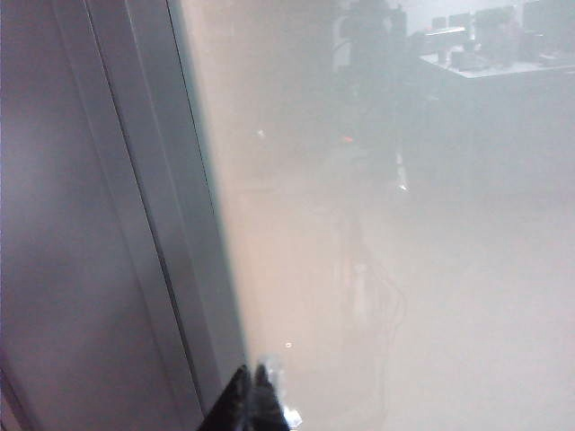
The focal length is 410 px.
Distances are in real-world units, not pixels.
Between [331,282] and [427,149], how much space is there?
0.464 ft

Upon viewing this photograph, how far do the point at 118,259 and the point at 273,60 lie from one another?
0.195 meters

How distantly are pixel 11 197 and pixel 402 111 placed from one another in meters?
0.284

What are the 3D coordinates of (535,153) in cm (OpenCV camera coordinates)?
(17.8, -4.5, 30.2)

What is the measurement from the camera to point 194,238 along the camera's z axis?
13.14 inches

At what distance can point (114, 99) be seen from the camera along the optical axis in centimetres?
28.7

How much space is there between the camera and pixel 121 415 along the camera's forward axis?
364 millimetres

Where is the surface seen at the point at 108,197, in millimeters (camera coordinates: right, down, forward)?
(-137, -13, 306)

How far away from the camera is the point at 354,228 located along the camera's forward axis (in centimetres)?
34.7

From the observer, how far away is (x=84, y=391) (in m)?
0.343

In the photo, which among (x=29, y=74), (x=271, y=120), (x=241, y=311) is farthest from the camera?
(x=241, y=311)

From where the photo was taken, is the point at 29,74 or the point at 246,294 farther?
the point at 246,294

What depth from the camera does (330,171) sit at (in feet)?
1.091

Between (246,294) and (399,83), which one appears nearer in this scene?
(399,83)

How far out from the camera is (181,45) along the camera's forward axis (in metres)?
0.316

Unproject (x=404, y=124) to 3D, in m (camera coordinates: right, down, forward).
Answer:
(0.085, -0.068, 0.310)

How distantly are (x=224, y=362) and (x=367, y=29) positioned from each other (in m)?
0.305

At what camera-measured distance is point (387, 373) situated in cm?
39.2

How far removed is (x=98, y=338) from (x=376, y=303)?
23.8 cm

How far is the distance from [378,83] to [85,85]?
206mm

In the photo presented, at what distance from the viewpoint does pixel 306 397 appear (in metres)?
0.419

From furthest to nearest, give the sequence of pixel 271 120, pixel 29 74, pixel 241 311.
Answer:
pixel 241 311
pixel 271 120
pixel 29 74
